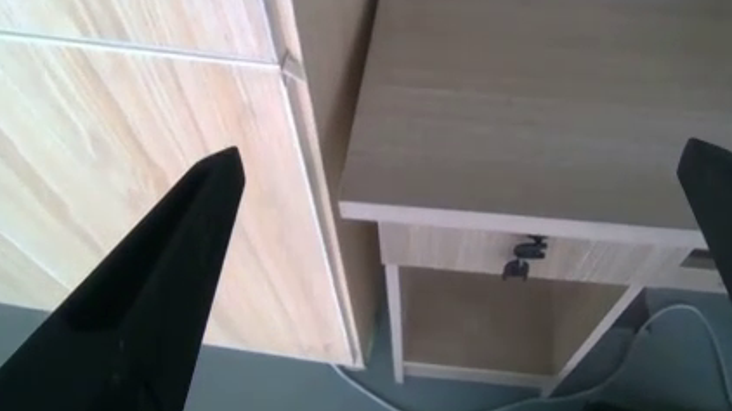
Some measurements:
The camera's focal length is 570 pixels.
Estimate how far from the lens the pale drawers located at 42,73 is. Answer in m.
Answer:
0.469m
If you measured straight from the pale drawers located at 42,73 to the spot at pixel 545,243 with a ruler, what would you get in m?
Answer:
0.433m
If I'm looking through this camera, how far away is the spot at pixel 472,247 in m?
Answer:
0.527m
